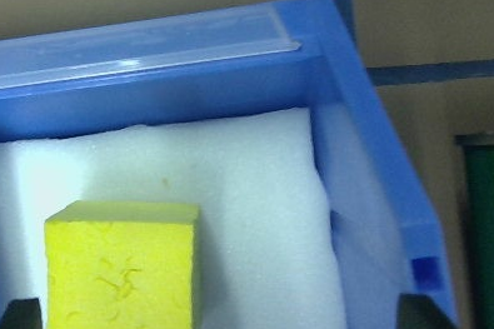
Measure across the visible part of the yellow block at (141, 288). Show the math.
Physical span ≈ 5.8 cm
Edge pixels: (47, 288), (193, 289)
Span in the image = sqrt((193 - 47)^2 + (289 - 288)^2) = 146 px
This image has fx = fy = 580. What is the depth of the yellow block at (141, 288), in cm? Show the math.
Distance = focal length * physical span / span in the image = 580 * 5.8 / 146 = 23.0 cm
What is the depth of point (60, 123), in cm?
28.5
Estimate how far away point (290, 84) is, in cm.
26.6
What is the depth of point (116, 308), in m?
0.227
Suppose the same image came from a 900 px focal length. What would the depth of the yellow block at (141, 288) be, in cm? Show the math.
Distance = focal length * physical span / span in the image = 900 * 5.8 / 146 = 35.8 cm
